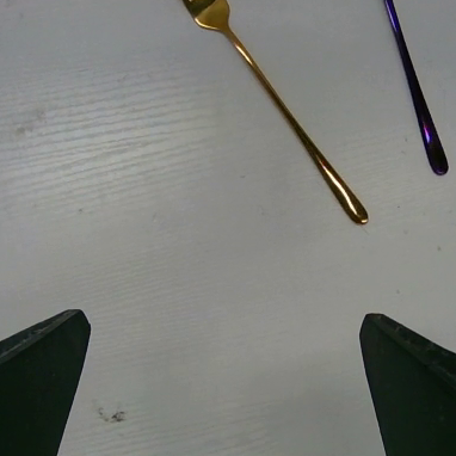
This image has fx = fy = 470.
Prompt: For alignment with the gold handle, would you move the gripper left or right?
a) left
b) right
Response: b

Prompt: gripper axis vs the gold fork: inside 0.9 cm?
a) Yes
b) No
Response: b

Prompt: Fingertips: closer than 35 cm to the slim dark purple utensil at [438, 160]?
a) Yes
b) No
Response: a

Prompt: In the direction the gripper is pointing, how far off is the gold fork?
a) 45.4 cm
b) 22.7 cm
Response: b

Prompt: Estimate how far from the lens the gold handle is.
a) 29.9 cm
b) 18.3 cm
Response: a

